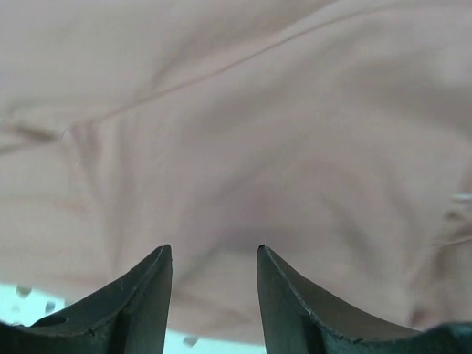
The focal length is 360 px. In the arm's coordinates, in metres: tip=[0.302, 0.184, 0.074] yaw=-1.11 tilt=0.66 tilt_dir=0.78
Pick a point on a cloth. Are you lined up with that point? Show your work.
Cloth: at (100, 126)
Where the gripper would land, going straight down: (240, 217)
Error right in the picture ~ -0.082 m
Error up in the picture ~ 0.051 m
Picture right, in the arm's axes = (cos(yaw), sin(yaw)) = (cos(-1.11), sin(-1.11)) = (0.445, -0.896)
Picture up, in the arm's axes = (-sin(yaw), cos(yaw)) = (0.896, 0.445)
Move = error right * picture right + error up * picture up = -0.082 * (0.445, -0.896) + 0.051 * (0.896, 0.445) = (0.009, 0.096) m
New position = tip + move = (0.302, 0.184) + (0.009, 0.096) = (0.311, 0.280) m
Distance to move = sqrt(0.009**2 + 0.096**2) = 0.096 m
Lined up (within 0.02 m)? 0.096 >= 0.02, so no
